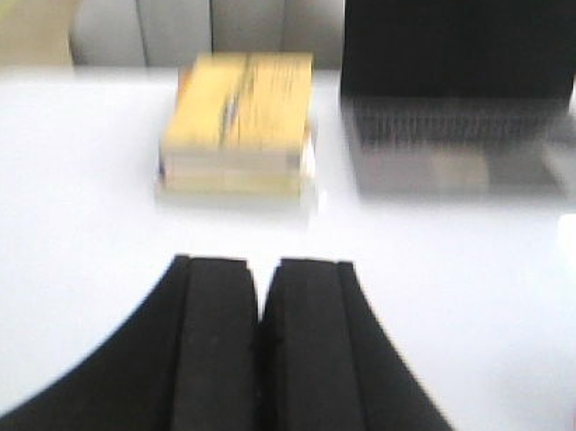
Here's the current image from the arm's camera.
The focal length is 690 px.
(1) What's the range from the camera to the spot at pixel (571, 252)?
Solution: ~0.677 metres
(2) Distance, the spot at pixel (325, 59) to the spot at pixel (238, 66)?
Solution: ~0.321 metres
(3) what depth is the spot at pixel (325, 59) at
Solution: ~1.123 metres
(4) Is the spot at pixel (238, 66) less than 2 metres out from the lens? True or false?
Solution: True
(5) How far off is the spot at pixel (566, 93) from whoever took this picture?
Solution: ~0.893 metres
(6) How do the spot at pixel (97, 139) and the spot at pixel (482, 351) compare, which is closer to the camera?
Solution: The spot at pixel (482, 351)
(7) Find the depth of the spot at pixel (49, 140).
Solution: ~0.796 metres
